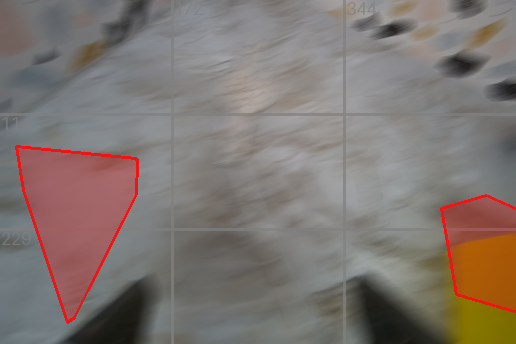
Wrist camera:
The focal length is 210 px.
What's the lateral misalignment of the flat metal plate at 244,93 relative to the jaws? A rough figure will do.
left 1 cm

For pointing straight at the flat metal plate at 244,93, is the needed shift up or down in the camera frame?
up

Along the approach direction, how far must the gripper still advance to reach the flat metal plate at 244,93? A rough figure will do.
approx. 21 cm

